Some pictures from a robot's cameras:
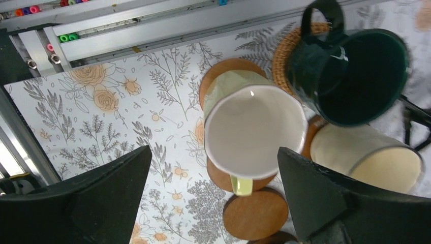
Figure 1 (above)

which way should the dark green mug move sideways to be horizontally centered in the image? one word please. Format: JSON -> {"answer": "left"}
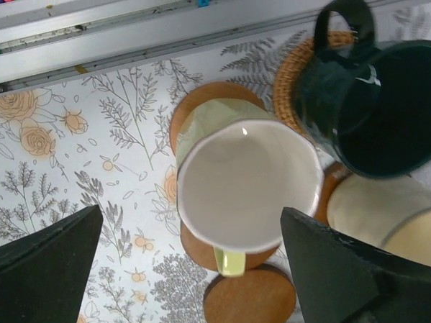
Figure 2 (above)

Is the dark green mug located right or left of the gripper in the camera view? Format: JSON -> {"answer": "right"}
